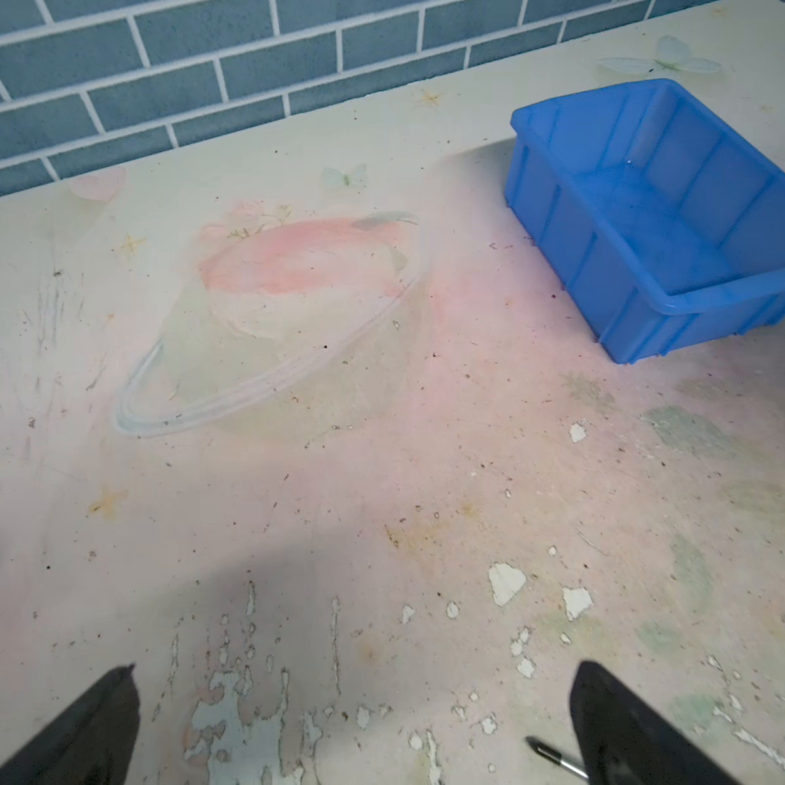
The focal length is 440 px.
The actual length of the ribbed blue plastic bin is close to 19.6 centimeters.
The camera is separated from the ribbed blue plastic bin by 32.8 centimeters.
